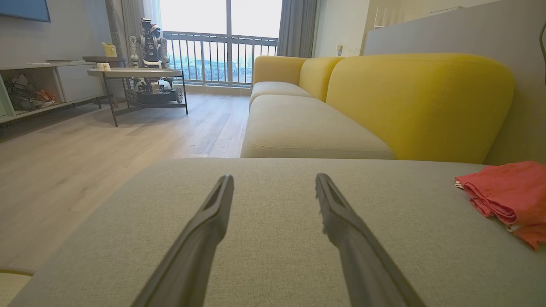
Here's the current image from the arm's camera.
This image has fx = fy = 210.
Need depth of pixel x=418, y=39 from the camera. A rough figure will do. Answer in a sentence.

The camera sees pixel x=418, y=39 at a depth of 114 cm.

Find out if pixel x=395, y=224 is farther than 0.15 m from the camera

yes

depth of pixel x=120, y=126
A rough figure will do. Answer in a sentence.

Looking through the camera, pixel x=120, y=126 is about 181 cm away.

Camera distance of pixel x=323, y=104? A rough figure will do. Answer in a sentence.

From the viewpoint of this photo, pixel x=323, y=104 is 142 cm away.

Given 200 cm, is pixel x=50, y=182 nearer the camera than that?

yes

